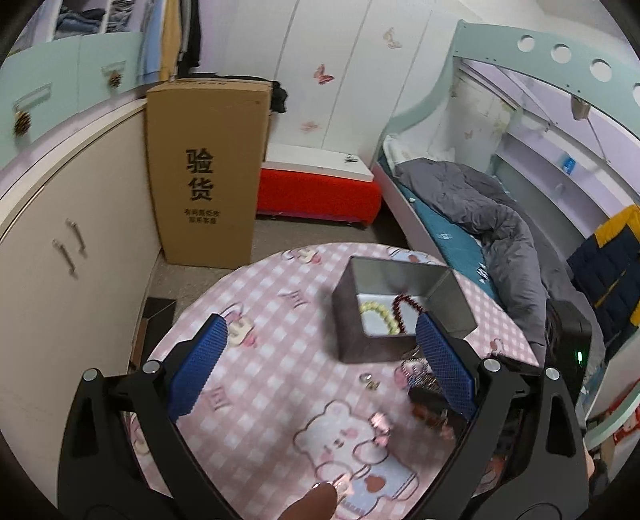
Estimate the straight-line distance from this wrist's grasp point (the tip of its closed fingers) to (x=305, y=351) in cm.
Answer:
12.7

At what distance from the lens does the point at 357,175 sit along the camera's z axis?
1373 millimetres

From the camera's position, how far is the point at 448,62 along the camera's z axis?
1137 millimetres

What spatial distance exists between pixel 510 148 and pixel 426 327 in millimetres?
2314

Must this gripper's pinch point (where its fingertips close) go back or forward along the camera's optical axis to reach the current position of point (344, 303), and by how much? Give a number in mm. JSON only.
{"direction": "forward", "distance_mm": 117}

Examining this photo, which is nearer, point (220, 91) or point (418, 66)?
point (220, 91)

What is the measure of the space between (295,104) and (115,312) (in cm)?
138.5

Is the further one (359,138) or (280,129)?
(359,138)

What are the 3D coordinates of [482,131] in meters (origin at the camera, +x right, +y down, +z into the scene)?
(1.299, -0.939, 1.534)

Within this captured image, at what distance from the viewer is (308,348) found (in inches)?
9.38

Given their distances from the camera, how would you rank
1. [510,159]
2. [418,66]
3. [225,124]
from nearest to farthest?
[225,124], [418,66], [510,159]

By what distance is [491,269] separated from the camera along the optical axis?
910 millimetres

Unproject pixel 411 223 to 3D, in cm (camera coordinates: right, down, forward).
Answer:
(45.8, -12.3, 120.3)

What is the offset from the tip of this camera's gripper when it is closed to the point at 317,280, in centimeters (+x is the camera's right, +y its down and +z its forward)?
(-0.6, 0.6, 17.7)

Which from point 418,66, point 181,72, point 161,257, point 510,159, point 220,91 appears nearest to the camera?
point 220,91

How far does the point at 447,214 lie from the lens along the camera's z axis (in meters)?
1.152

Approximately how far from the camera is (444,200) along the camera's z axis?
1.180 metres

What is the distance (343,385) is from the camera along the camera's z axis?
216 mm

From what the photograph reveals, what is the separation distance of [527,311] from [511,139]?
5.707 ft

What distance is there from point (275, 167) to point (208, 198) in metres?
0.486

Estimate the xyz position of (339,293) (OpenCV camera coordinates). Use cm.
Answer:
(1.9, 5.0, 26.5)

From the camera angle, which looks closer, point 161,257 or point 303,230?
point 161,257

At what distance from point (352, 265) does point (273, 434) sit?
0.593 feet

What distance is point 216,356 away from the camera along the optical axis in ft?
0.321

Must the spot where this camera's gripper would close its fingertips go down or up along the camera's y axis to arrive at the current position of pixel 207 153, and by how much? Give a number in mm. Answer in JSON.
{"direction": "up", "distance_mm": 360}

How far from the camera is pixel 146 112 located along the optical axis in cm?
60.2

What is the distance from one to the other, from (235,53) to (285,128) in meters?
0.588
